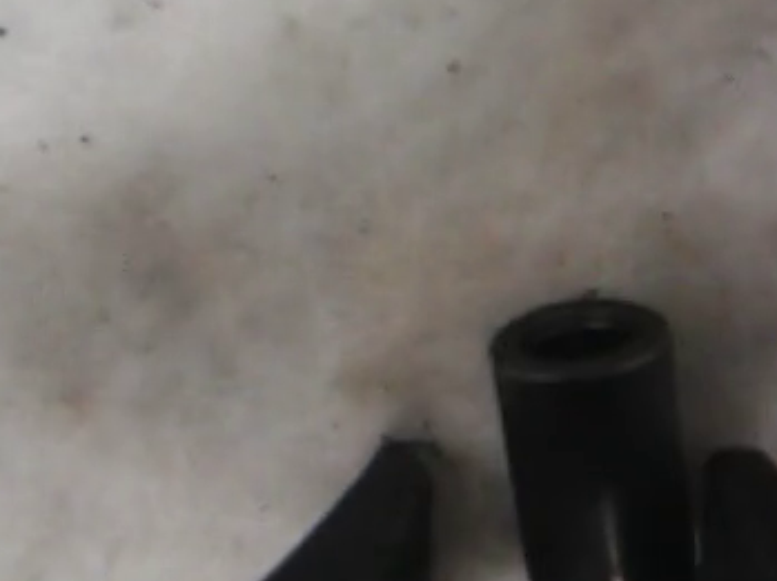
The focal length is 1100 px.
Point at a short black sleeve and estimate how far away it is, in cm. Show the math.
Position in the image: (597, 495)
Edge pixels: (516, 497), (688, 477)
Apparent span = √((688 - 516)² + (497 - 477)²) = 173 px
Physical span ≈ 1.7 cm
Depth = focal length × physical span / apparent span = 1100 × 1.7 / 173 = 10.8 cm
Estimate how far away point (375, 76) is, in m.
0.105
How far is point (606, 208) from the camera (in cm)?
11.0
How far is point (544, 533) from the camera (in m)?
0.107
